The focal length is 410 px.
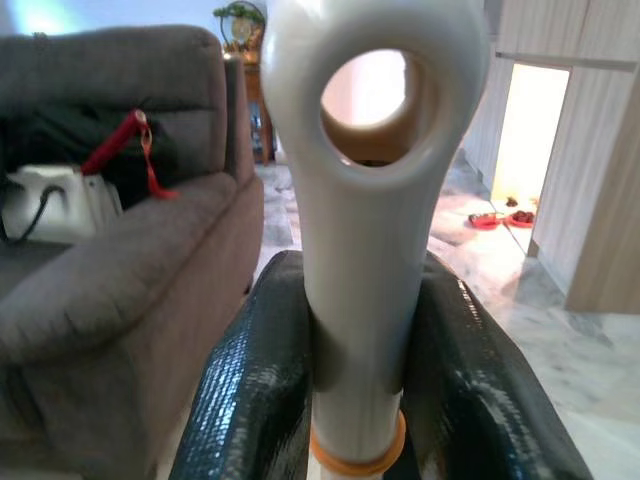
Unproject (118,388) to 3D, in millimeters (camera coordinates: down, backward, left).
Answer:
(284, -764, 388)

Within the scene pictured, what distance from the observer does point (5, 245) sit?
0.977 meters

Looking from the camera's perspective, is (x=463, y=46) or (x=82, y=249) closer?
(x=463, y=46)

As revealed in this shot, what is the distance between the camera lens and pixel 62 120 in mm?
953

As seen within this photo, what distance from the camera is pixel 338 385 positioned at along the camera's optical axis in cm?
7.8

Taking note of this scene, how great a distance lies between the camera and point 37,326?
2.071 ft

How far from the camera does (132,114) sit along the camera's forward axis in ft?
2.772

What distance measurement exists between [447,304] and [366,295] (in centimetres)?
1.7

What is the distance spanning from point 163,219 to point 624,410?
1.231 meters

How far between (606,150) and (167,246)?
125.9 centimetres

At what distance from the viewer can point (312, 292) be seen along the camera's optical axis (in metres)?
0.070

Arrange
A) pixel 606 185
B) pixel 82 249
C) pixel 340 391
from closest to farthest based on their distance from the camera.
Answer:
1. pixel 340 391
2. pixel 82 249
3. pixel 606 185

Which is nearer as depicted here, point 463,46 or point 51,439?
point 463,46

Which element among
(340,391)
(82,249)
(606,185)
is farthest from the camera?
(606,185)

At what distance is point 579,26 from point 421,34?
173.6 centimetres

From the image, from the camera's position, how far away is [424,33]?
77 mm

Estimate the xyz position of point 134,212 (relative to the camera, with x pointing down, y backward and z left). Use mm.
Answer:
(-56, -906, 423)

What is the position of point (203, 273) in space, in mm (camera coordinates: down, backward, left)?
(82, -940, 279)

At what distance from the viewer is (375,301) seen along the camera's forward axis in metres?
0.066

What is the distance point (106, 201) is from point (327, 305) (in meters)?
1.068

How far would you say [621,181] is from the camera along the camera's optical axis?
1209 mm

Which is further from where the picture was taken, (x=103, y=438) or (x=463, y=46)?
(x=103, y=438)
